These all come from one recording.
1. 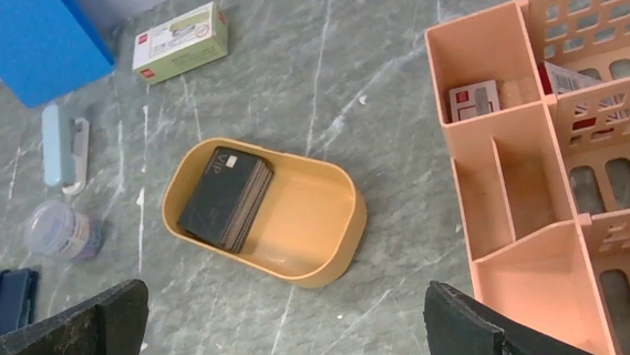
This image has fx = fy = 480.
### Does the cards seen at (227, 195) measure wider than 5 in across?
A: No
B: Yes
A: No

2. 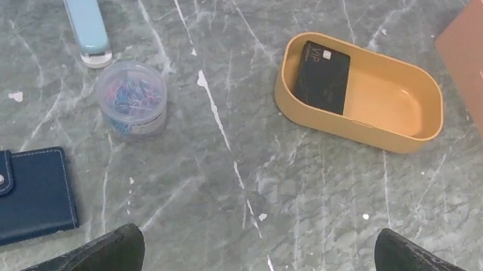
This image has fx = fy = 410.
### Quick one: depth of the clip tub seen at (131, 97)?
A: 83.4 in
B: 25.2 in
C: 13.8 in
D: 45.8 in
C: 13.8 in

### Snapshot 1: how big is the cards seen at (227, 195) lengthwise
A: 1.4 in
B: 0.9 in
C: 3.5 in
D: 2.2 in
C: 3.5 in

